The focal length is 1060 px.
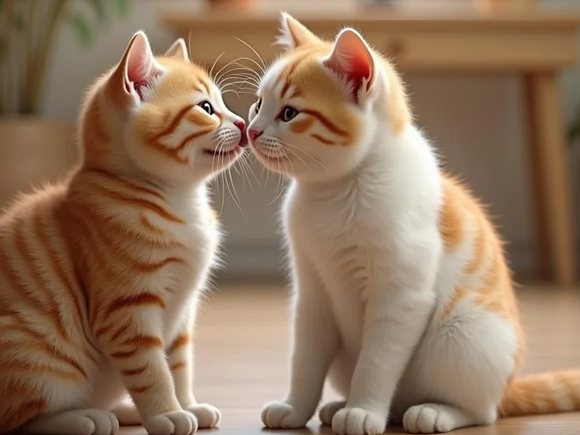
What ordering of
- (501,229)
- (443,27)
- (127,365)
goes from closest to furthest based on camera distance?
(127,365)
(443,27)
(501,229)

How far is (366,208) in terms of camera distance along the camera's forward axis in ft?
4.71

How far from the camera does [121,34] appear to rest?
3.95 meters

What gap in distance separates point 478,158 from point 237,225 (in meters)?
0.95

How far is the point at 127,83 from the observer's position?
1445 millimetres

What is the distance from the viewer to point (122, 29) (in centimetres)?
396

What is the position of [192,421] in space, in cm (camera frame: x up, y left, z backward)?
(-27, 13, -143)

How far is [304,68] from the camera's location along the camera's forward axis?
145cm

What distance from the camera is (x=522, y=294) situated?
3207 millimetres

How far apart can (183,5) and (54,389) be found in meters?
2.80

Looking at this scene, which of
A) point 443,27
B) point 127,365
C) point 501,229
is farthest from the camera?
point 501,229

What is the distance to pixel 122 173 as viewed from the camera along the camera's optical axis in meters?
1.48

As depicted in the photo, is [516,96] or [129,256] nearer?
[129,256]

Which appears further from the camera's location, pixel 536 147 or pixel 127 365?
pixel 536 147

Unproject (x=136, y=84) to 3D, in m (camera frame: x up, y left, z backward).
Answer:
(0.19, 0.22, -1.48)

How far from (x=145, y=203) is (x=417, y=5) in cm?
275

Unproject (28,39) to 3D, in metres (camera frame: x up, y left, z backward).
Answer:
(0.61, 0.89, -3.57)

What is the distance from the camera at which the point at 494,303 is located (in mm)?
1513

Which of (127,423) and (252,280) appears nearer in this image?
(127,423)

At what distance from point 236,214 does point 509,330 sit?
254 cm

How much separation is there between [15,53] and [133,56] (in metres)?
2.62

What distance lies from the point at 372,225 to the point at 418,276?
10 centimetres

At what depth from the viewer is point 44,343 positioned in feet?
4.62
